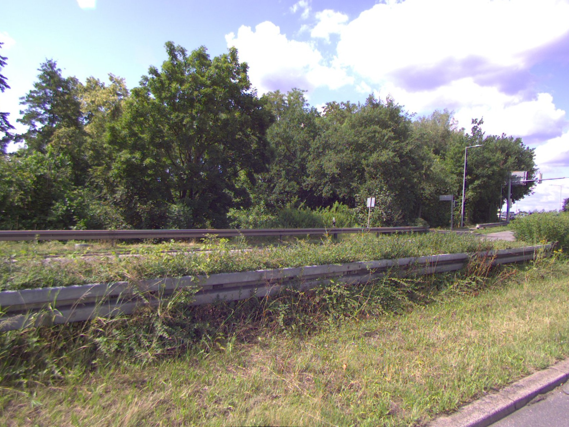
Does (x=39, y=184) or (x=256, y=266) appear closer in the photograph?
(x=256, y=266)

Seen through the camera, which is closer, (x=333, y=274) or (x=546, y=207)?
(x=333, y=274)

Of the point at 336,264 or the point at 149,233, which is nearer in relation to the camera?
the point at 336,264

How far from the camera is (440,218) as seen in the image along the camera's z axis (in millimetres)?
39008

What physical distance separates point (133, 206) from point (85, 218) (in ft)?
7.24

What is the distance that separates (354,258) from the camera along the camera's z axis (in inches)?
185

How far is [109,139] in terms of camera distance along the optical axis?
1619cm

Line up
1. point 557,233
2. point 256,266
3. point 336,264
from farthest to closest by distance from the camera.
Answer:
point 557,233 → point 336,264 → point 256,266

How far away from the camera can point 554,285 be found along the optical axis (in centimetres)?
689

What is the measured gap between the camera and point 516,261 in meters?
8.16

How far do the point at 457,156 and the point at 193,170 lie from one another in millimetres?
35951

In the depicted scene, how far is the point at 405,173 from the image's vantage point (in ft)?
91.2

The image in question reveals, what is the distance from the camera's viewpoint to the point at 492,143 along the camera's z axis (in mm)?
41844

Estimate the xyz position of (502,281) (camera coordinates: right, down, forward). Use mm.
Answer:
(4120, 1233, 6844)

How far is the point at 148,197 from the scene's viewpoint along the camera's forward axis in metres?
16.0

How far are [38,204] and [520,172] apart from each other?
49006mm

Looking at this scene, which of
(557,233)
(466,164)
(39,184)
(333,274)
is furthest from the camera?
(466,164)

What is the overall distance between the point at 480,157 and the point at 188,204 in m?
36.8

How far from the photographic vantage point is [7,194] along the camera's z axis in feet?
45.3

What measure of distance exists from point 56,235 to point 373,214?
19.2 m

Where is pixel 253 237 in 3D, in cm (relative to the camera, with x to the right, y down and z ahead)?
(-163, 123, 1825)

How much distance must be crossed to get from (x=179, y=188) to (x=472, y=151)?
3618cm

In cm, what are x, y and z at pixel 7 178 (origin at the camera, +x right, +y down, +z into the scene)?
(-1155, -142, 1404)
